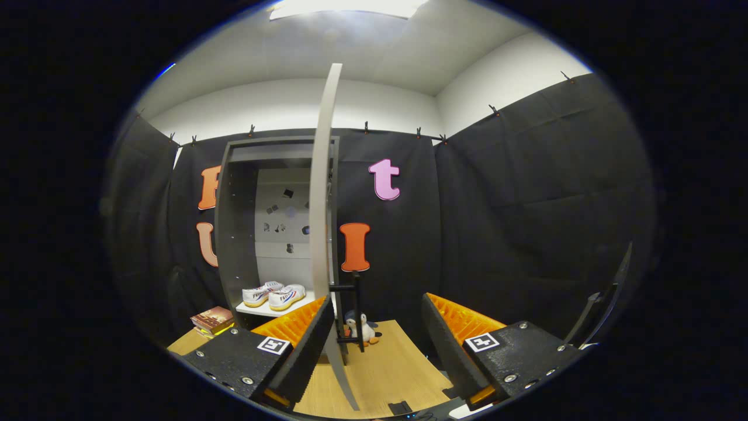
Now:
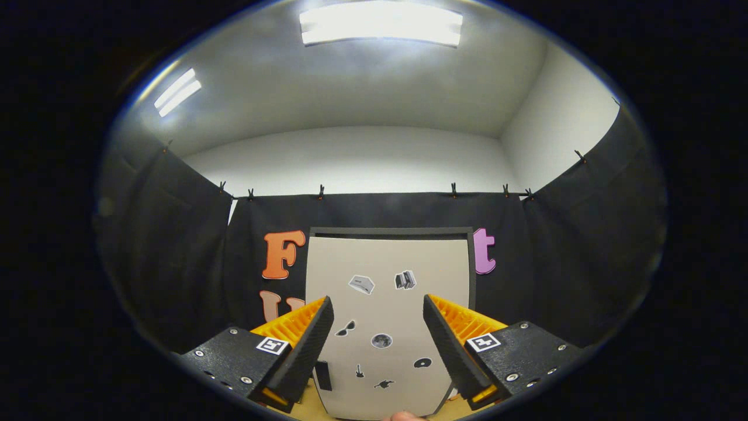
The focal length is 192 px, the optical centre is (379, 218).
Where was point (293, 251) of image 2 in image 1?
hidden
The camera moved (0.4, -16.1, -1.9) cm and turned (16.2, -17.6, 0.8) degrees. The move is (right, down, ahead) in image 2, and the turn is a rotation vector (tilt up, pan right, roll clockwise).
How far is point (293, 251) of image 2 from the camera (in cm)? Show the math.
Same point in image 1: hidden, so can't triangulate
Depth ≈ 99.7 cm
